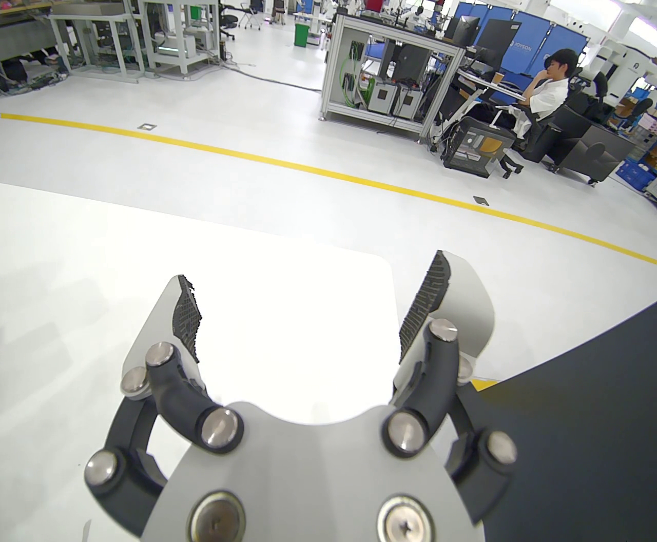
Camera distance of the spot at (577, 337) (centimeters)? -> 126.3
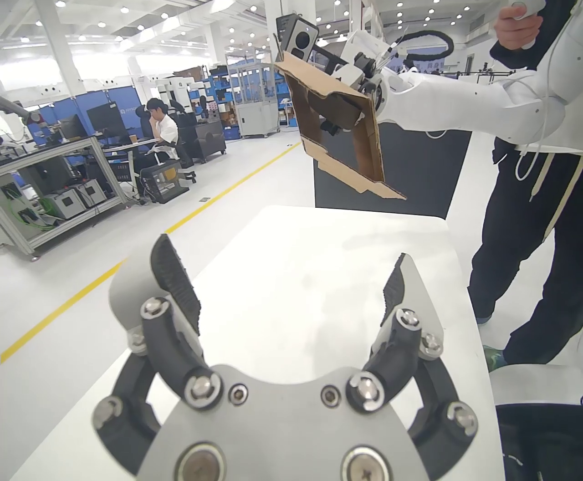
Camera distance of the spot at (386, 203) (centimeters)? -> 121.2
